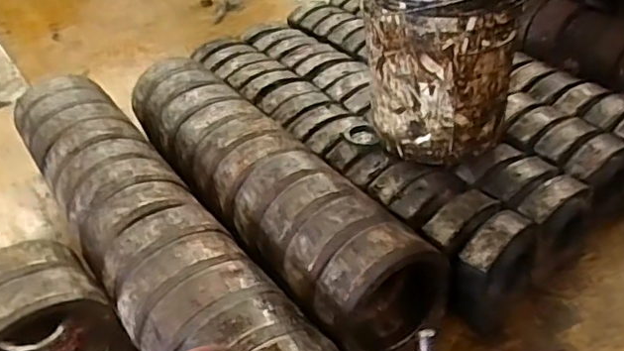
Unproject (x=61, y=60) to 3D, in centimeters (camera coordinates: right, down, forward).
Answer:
(-84.4, -38.9, 211.0)

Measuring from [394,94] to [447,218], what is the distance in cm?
25.3

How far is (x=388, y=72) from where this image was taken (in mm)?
1085

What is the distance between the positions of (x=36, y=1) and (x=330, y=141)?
183.3 cm

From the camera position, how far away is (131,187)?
112.9cm

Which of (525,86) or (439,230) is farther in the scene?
(525,86)

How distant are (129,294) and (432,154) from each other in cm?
59.8

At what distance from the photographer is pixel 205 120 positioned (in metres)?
1.300

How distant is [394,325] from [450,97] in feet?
1.388

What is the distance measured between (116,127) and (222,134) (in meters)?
0.231

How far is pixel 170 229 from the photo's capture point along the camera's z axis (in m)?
1.037

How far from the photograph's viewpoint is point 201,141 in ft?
4.163

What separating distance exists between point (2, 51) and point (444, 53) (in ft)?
5.754

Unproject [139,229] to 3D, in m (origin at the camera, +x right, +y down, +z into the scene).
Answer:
(-0.295, 0.093, 1.053)

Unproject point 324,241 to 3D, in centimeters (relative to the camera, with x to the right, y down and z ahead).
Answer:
(2.2, 10.9, 97.7)

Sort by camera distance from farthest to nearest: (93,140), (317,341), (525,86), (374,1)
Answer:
(525,86)
(93,140)
(374,1)
(317,341)

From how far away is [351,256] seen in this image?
937 millimetres

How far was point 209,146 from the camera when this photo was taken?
1.254 meters

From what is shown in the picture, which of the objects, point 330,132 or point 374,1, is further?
point 330,132

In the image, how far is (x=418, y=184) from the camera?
1138 mm

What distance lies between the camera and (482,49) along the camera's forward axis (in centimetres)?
98.9

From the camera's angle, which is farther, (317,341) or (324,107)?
(324,107)

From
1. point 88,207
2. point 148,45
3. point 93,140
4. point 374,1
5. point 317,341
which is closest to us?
point 317,341
